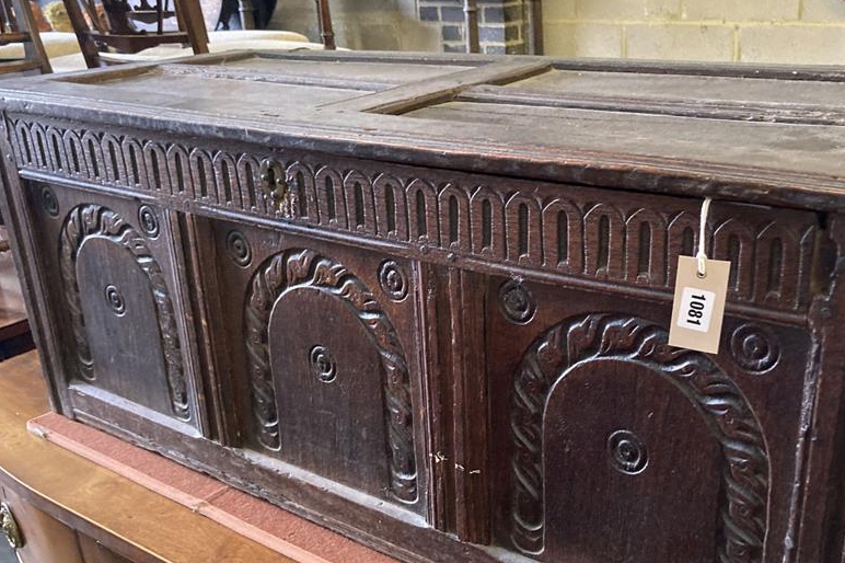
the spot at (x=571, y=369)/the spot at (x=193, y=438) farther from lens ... spot at (x=193, y=438)
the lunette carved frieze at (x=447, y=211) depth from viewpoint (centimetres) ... 134
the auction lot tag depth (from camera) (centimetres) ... 122
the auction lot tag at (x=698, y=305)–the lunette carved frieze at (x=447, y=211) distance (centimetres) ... 27
